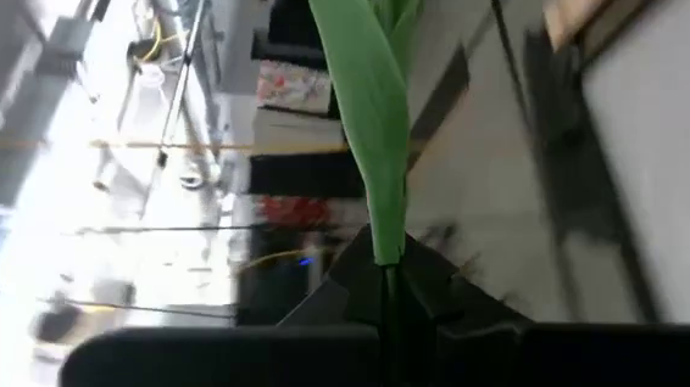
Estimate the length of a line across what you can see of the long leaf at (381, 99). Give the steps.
Physical size ≈ 1.6 cm
Edges: (341, 110), (405, 93)
Size in the image = √((405 − 341)² + (110 − 93)²) = 66 px
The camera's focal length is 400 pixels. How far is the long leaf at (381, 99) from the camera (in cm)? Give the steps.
Depth = focal length × physical size ÷ size in the image = 400 × 1.6 ÷ 66 = 9.7 cm
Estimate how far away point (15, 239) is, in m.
2.600
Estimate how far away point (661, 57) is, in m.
0.480
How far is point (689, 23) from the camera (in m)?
0.448
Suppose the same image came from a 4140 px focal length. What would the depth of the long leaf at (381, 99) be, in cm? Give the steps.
Depth = focal length × physical size ÷ size in the image = 4140 × 1.6 ÷ 66 = 100.4 cm
